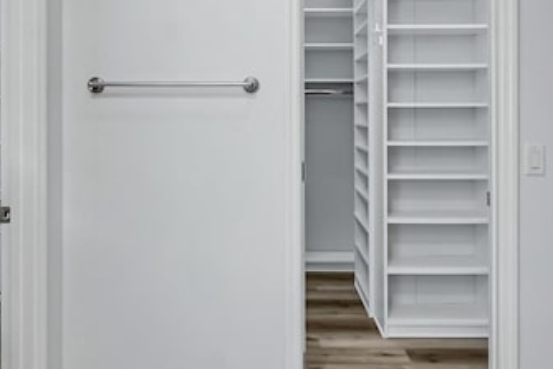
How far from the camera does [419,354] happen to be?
317cm

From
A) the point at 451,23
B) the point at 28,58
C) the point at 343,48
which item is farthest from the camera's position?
the point at 343,48

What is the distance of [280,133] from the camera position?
7.20 feet

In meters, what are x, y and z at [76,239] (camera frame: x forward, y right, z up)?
(2.25, -0.76, -0.20)

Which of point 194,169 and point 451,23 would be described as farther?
point 451,23

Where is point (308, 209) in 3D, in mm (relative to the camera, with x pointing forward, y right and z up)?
(4600, 255, -186)

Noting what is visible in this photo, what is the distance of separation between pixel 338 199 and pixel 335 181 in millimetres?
146

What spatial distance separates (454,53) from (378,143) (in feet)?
2.46

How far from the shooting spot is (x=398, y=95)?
354 cm

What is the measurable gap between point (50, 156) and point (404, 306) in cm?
231

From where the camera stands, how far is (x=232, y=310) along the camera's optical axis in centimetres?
227

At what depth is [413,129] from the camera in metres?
3.58

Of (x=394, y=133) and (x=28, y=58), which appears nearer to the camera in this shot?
(x=28, y=58)

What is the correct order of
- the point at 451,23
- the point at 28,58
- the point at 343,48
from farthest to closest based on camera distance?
the point at 343,48, the point at 451,23, the point at 28,58

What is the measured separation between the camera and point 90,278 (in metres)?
2.26

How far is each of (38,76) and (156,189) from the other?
584 mm

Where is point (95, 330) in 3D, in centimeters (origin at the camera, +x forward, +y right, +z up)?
(228, -69, -55)

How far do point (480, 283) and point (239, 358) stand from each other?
1891 mm

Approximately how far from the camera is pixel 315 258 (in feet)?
15.2

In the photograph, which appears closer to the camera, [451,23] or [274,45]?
[274,45]

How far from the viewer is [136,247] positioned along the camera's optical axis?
2249 millimetres

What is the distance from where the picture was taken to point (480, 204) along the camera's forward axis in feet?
11.7

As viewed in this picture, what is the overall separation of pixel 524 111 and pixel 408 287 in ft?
5.55
